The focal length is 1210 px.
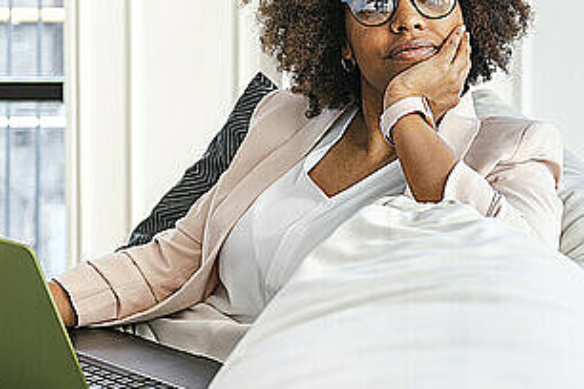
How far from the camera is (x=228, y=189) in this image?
1908 millimetres

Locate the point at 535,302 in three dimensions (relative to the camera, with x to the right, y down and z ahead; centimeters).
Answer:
(10, 5, 52)

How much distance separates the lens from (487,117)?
186 centimetres

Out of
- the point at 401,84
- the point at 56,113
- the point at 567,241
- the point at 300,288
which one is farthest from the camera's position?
the point at 56,113

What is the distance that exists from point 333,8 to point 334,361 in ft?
5.18

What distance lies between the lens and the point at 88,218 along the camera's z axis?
3782 millimetres

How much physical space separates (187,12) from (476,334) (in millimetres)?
3302

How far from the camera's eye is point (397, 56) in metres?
1.84

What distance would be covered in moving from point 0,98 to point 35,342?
3.41 m

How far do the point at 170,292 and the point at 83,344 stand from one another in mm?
228

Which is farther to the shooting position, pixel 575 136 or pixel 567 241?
pixel 575 136

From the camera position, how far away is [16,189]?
4663 mm

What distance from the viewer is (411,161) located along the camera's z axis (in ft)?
5.38

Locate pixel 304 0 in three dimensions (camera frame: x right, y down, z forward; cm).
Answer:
(2, -32, 199)

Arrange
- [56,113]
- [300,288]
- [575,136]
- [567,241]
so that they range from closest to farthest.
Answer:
[300,288] < [567,241] < [575,136] < [56,113]

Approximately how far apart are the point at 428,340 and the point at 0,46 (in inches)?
169

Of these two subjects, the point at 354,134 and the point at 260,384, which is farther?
the point at 354,134

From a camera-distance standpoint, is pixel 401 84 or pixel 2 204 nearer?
pixel 401 84

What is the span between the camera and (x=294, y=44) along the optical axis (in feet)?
6.56

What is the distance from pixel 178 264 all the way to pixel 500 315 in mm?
1417

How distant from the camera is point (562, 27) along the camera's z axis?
3.53m

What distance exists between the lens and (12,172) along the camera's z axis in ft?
15.3

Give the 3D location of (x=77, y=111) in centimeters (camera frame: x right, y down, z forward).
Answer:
(-67, -26, 376)
